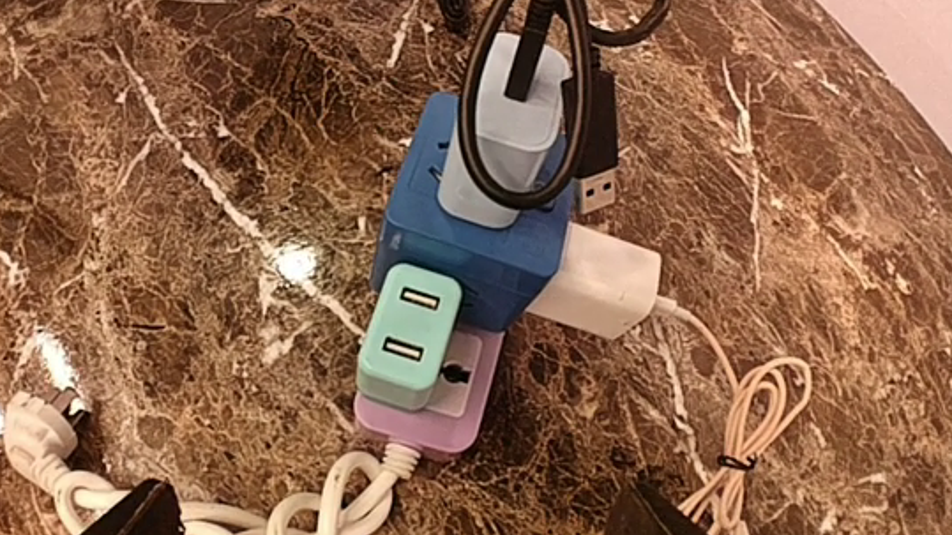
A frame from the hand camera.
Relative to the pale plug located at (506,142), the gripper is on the left.
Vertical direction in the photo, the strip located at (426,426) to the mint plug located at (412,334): up.
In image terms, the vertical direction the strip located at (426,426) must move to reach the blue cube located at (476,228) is up.
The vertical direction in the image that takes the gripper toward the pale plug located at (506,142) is up.
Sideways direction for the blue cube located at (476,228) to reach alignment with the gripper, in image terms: left.
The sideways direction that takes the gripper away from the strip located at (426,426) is left.
